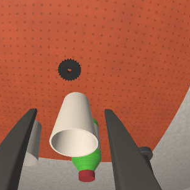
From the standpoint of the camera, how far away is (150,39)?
244mm

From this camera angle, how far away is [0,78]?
26.7 cm

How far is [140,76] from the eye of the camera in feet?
0.936

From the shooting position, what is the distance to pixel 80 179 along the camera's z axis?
0.786 feet

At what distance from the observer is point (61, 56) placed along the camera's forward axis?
25.3 centimetres

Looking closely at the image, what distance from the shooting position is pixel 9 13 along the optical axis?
198mm

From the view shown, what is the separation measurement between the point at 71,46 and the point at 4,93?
0.184m

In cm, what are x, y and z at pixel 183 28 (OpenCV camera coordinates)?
(17.1, -12.4, 23.1)

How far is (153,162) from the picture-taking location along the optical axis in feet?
7.757

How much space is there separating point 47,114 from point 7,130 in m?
0.148

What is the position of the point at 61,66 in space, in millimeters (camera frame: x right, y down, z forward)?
(-59, -50, 255)

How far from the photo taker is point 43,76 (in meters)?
0.273

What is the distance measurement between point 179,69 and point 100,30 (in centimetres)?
18.5
